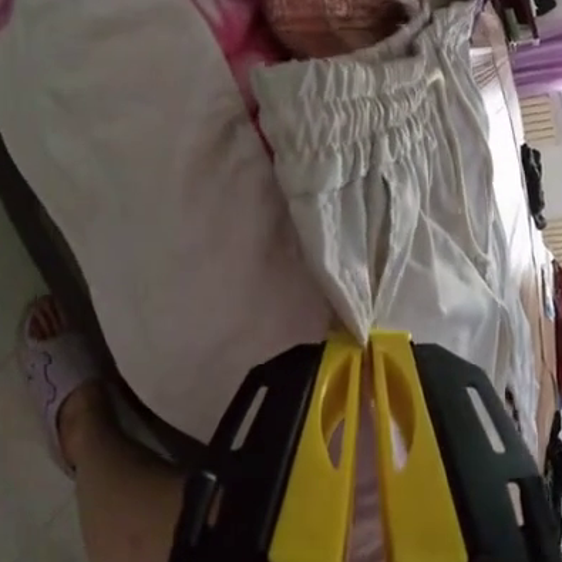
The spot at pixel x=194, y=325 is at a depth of 0.353 meters.
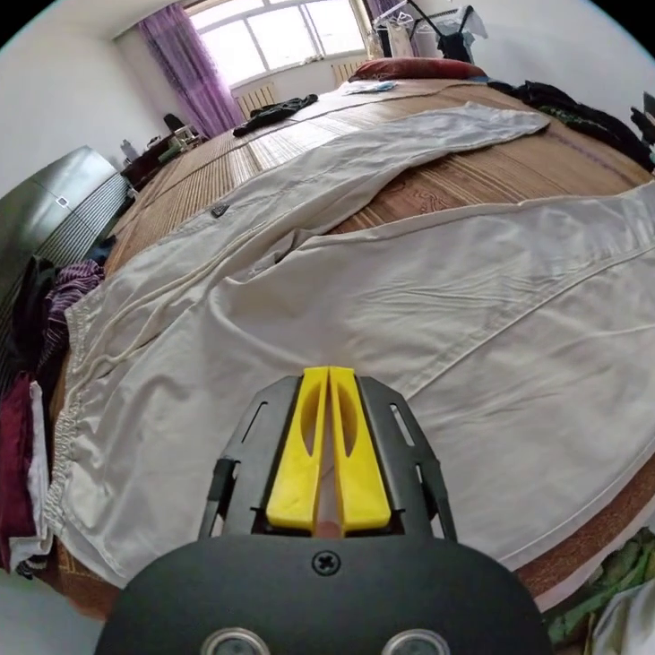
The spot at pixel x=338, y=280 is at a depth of 0.367 meters.
